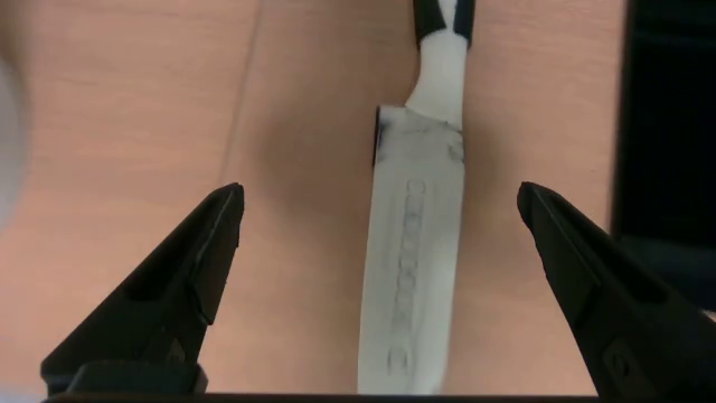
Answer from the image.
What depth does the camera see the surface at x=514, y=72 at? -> About 201 millimetres.
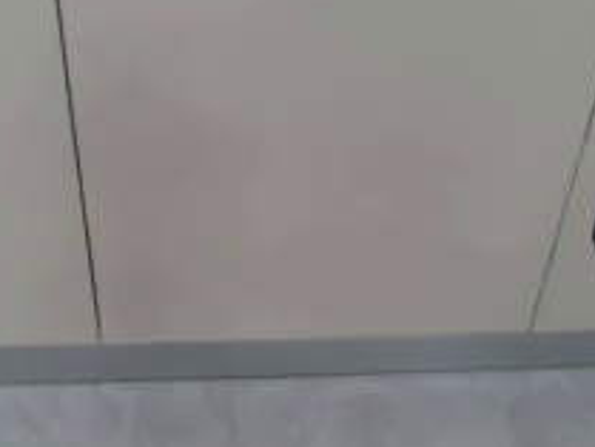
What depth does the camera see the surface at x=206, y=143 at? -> About 734 millimetres.
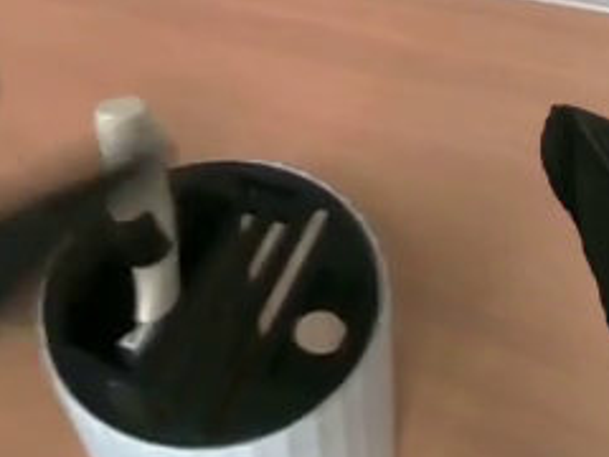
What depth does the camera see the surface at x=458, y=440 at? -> About 521 millimetres.
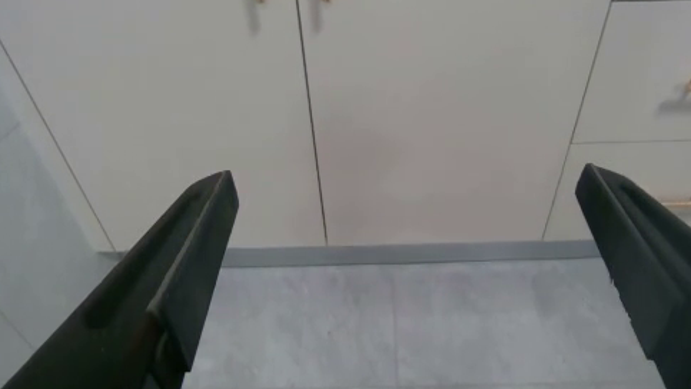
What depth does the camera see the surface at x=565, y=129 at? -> About 708 millimetres.
